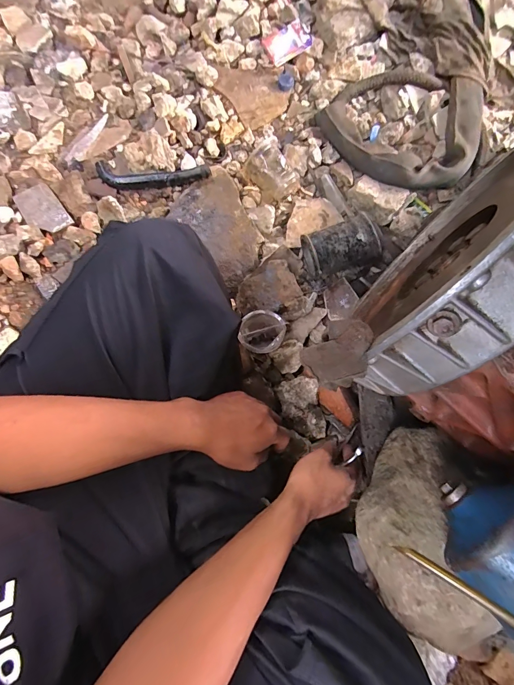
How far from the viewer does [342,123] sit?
682 mm

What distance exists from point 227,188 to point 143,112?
0.795 feet

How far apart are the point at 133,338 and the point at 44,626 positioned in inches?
10.19

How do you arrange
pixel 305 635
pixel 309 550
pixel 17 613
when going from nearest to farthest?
1. pixel 17 613
2. pixel 305 635
3. pixel 309 550

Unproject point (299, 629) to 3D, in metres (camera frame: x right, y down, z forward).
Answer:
(0.042, 0.283, 0.345)

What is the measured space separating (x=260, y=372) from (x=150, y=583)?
339mm

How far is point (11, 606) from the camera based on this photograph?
0.281m

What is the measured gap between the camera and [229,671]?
1.008ft

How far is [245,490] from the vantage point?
0.449 m

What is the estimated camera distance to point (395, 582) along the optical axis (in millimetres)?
370

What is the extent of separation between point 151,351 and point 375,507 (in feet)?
1.046

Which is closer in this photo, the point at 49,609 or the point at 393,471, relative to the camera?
the point at 49,609

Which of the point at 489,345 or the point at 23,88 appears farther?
the point at 23,88

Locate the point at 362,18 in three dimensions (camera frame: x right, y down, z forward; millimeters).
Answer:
(212, -653, 703)

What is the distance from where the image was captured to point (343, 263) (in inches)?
23.39

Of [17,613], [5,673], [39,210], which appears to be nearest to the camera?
[5,673]

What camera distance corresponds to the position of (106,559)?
1.171 feet

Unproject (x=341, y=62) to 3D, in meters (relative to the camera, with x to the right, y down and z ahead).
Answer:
(0.173, -0.573, 0.717)

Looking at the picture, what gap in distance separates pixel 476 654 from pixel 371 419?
0.400 meters

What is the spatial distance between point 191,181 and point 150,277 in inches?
15.73

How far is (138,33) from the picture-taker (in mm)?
726

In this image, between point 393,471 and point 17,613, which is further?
point 393,471

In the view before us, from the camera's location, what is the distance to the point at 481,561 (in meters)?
0.293
